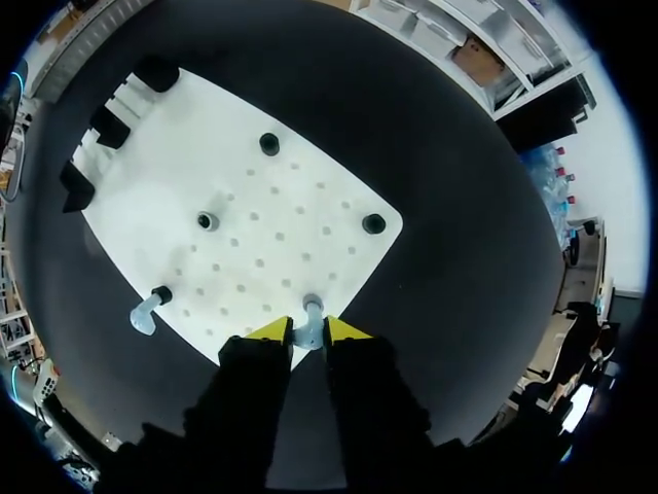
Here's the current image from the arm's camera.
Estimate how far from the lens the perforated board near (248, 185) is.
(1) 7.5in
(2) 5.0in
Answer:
2
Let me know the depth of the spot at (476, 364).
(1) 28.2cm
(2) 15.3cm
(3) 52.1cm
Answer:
2
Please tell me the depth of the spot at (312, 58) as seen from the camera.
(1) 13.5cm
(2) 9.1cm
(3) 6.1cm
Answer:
1
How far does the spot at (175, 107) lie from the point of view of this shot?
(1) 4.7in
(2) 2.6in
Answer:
1
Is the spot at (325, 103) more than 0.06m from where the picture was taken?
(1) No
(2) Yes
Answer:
2
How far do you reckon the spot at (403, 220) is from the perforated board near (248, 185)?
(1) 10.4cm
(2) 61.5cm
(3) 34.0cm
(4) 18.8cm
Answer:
1
